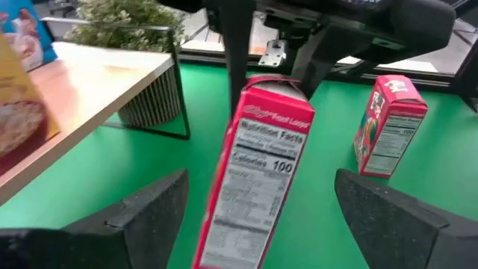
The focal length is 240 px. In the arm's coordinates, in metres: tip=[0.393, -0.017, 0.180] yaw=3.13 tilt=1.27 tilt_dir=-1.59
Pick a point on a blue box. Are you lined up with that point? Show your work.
Blue box: at (30, 33)
Going straight down, the gripper lands at: (256, 237)
Offset right in the image: about -0.247 m
Offset up in the image: about 0.208 m
Image right, in the arm's axes = (cos(yaw), sin(yaw)) = (cos(3.13), sin(3.13)) = (-1.000, 0.012)
Image up, in the arm's axes = (-sin(yaw), cos(yaw)) = (-0.012, -1.000)
Move = offset right * image right + offset up * image up = -0.247 * (-1.000, 0.012) + 0.208 * (-0.012, -1.000) = (0.245, -0.211) m
Goal = tip + move = (0.393, -0.017) + (0.245, -0.211) = (0.638, -0.228) m
Distance to move = sqrt(0.245^2 + (-0.211)^2) = 0.323 m
Lined up (within 0.02 m)? 0.323 >= 0.02, so no
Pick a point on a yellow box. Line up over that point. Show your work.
Yellow box: at (18, 104)
Going straight down, the gripper lands at: (256, 237)
Offset right in the image: about -0.160 m
Offset up in the image: about 0.064 m
Image right, in the arm's axes = (cos(yaw), sin(yaw)) = (cos(3.13), sin(3.13)) = (-1.000, 0.012)
Image up, in the arm's axes = (-sin(yaw), cos(yaw)) = (-0.012, -1.000)
Move = offset right * image right + offset up * image up = -0.160 * (-1.000, 0.012) + 0.064 * (-0.012, -1.000) = (0.159, -0.066) m
Goal = tip + move = (0.393, -0.017) + (0.159, -0.066) = (0.552, -0.083) m
Distance to move = sqrt(0.159^2 + (-0.066)^2) = 0.172 m
Lined up to begin with (within 0.02 m)? 0.172 >= 0.02, so no
